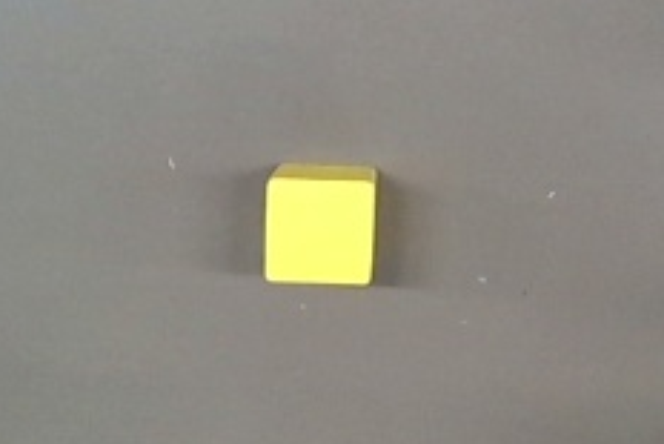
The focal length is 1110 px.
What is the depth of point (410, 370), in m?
0.575
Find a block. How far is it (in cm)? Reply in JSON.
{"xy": [319, 207], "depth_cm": 50.3}
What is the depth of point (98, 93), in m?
0.556
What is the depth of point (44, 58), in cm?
55.3
